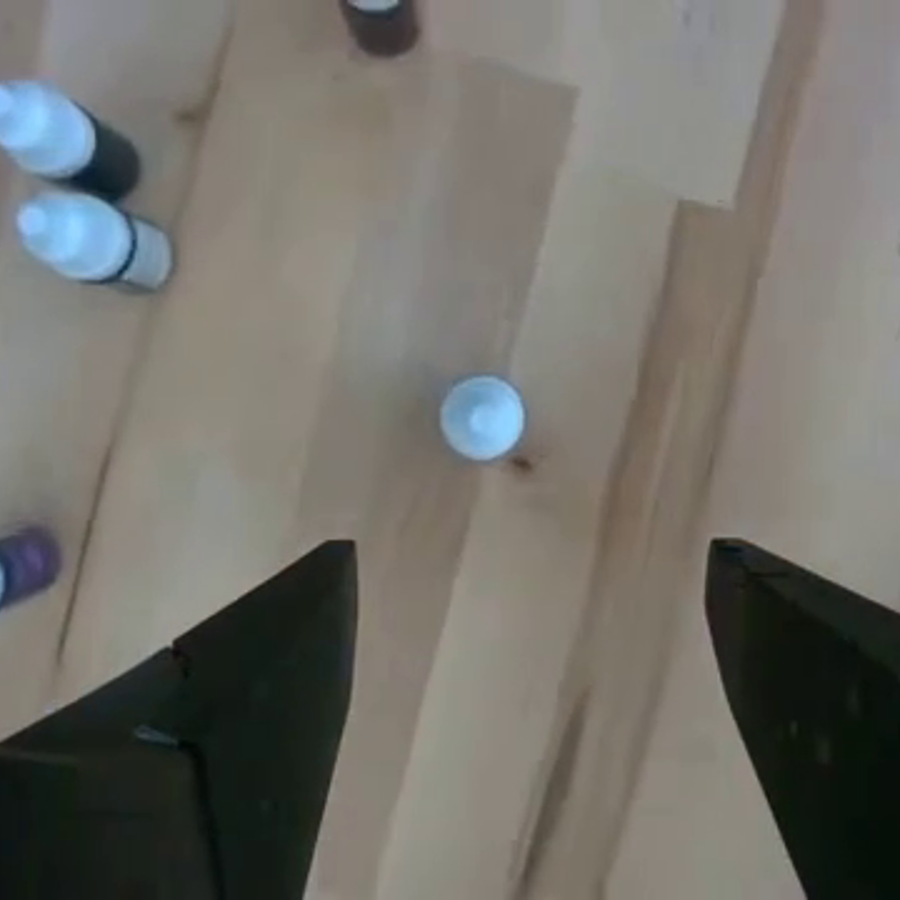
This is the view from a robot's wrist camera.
Work out how the tool tip must move in its own frame to touch the small bottle at (86, 238). Answer in millimetres. Leave out the unit. Use signs: + is left and down and forward.
(+90, -38, +74)
